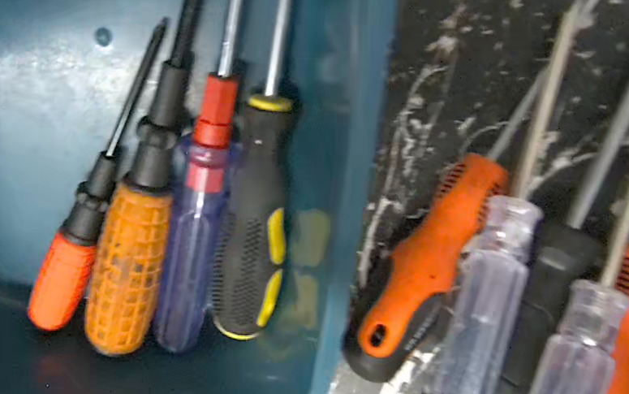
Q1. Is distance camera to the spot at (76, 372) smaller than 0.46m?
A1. yes

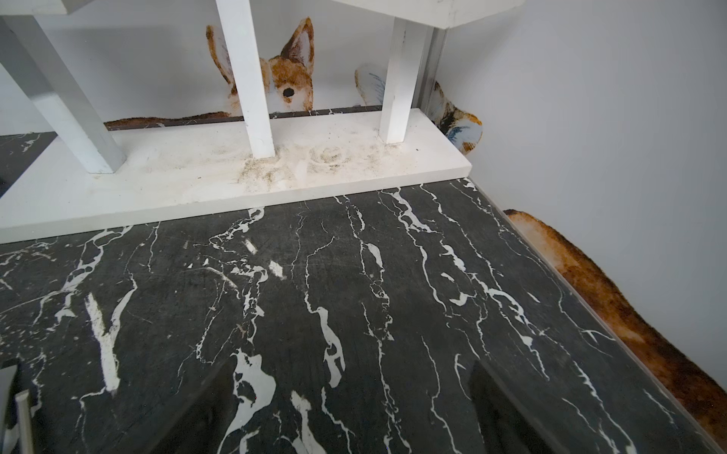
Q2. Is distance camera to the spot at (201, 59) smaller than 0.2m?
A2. no

